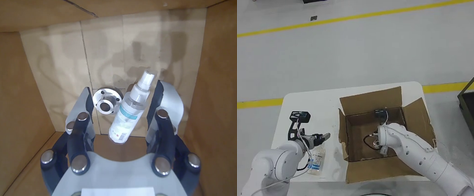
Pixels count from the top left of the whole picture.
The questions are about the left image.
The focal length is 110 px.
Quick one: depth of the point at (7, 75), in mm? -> 181 mm
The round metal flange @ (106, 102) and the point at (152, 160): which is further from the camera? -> the round metal flange @ (106, 102)
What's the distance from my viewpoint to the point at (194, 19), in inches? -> 5.5 in
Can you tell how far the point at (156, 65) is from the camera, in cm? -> 17.8 cm
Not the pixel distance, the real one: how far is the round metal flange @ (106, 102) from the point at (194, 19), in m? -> 0.186 m
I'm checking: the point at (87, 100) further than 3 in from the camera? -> yes
